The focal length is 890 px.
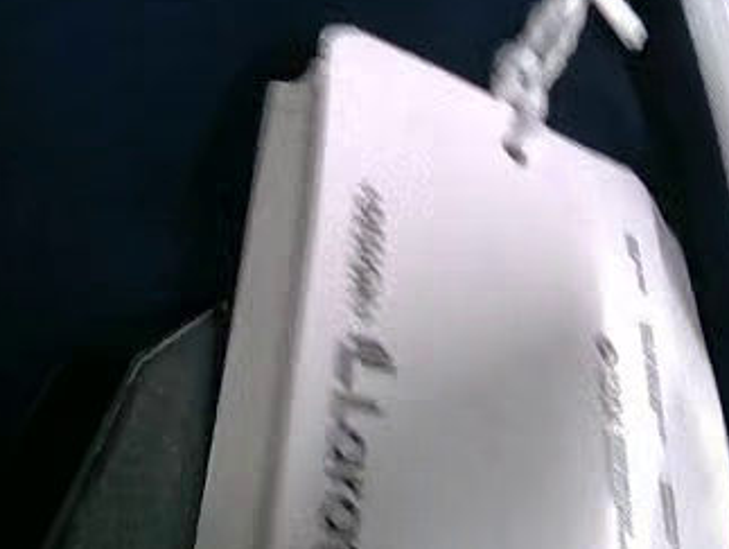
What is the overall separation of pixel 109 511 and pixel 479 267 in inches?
1.92

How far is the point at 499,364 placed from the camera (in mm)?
98

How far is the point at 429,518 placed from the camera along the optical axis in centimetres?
8.7

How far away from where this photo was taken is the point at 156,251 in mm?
92

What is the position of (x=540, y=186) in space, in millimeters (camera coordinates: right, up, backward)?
(22, 11, -111)

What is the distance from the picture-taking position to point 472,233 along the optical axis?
10.0 cm

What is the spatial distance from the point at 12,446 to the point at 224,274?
0.101 ft

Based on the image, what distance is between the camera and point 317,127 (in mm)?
91

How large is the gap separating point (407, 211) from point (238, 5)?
0.032 m

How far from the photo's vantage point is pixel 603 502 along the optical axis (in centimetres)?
10.6

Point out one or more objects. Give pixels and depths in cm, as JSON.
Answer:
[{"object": "paper tag", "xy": [479, 482], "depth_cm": 9.1}]

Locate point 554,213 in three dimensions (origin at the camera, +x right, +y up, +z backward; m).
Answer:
(0.024, 0.008, -0.112)

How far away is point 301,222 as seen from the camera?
0.089 metres

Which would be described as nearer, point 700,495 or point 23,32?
point 23,32

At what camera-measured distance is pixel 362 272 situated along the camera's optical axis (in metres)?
0.090

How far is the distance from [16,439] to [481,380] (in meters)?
0.047

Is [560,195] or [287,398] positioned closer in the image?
[287,398]
